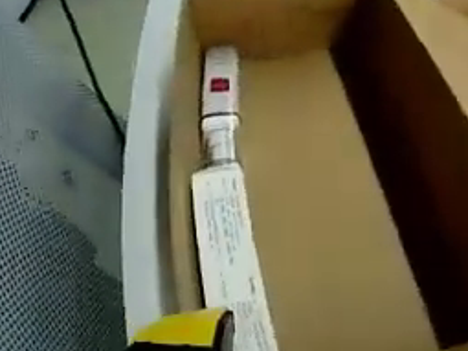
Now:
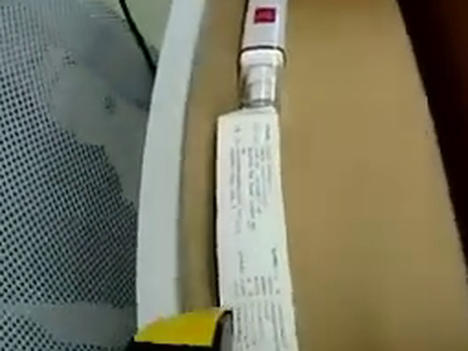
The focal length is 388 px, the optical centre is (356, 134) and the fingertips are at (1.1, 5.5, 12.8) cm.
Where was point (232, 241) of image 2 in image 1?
[214, 274]
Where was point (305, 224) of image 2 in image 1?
[274, 255]
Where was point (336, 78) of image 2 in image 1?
[286, 135]
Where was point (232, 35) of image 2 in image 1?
[193, 105]
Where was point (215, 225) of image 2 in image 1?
[198, 261]
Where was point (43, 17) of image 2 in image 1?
[24, 91]
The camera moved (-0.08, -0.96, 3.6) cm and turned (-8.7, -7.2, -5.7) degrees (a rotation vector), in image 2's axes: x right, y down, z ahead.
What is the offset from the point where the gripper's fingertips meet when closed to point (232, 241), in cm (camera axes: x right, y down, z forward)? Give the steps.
Match in image 1: (214, 274)
Lens distortion: too large to triangulate
Depth by eye ≈ 13.8 cm
Right of the camera ≈ -4.7 cm
Down from the camera ≈ 4.0 cm
From the fingertips = (right, down, depth) − fingertips = (-4.7, 4.0, 13.8) − (1.1, 5.5, 12.8) = (-5.8, -1.5, 1.0) cm
If I closed now, would that point be between the fingertips? no
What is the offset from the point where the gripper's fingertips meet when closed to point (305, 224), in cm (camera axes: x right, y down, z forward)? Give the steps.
Match in image 1: (274, 255)
Lens distortion: too large to triangulate
Depth by eye ≈ 20.4 cm
Right of the camera = (x − centre x) × depth / focal length = (305 − 356) × 20.4 / 388 = -2.7 cm
Down from the camera = (y − centre y) × depth / focal length = (224 − 134) × 20.4 / 388 = 4.7 cm
From the fingertips = (right, down, depth) − fingertips = (-2.7, 4.7, 20.4) − (1.1, 5.5, 12.8) = (-3.8, -0.8, 7.6) cm
If I closed now, would that point be between the fingertips? no
